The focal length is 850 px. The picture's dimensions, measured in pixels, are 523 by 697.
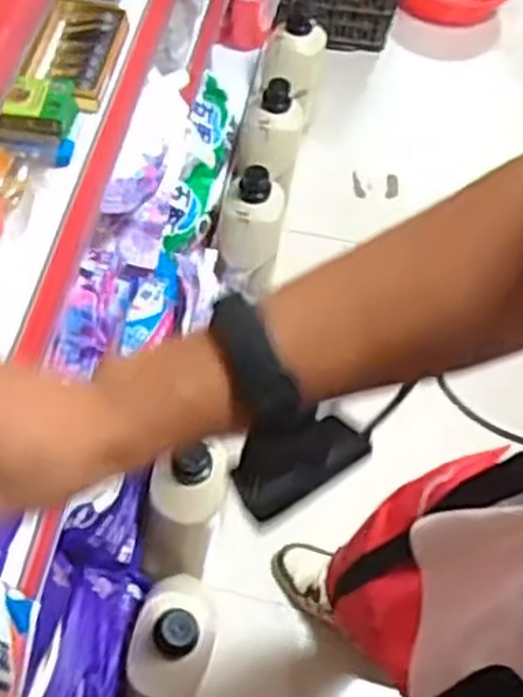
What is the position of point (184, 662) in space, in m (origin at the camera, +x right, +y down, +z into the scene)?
(-0.103, 0.406, 1.131)

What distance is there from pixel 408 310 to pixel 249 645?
1.18 metres

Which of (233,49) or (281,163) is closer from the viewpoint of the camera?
(281,163)

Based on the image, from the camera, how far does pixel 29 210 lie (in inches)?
30.26

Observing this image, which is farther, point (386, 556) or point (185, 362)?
point (386, 556)

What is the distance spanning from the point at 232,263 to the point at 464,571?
1075mm

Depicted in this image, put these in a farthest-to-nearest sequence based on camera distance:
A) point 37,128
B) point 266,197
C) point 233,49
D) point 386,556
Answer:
1. point 233,49
2. point 266,197
3. point 37,128
4. point 386,556

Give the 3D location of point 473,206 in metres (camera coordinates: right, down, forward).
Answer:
(0.093, -0.064, 0.383)

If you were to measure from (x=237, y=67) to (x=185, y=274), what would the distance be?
74.2 cm

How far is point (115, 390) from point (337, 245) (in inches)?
62.92

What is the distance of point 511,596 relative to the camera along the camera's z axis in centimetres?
49.3

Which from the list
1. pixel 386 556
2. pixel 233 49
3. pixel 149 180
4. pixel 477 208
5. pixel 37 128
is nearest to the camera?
pixel 477 208

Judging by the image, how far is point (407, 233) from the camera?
389mm

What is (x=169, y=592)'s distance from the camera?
117.8cm

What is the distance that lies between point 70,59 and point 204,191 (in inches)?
28.69

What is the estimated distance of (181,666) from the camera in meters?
1.13

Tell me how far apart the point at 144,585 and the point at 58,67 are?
78.7 centimetres

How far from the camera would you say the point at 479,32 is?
2.39 meters

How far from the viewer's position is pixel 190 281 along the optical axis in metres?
1.47

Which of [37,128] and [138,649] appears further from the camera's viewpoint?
[138,649]

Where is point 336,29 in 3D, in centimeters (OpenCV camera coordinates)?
(20.2, -86.5, 226.4)

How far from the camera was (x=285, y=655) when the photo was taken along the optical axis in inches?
57.46

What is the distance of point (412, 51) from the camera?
2386 mm
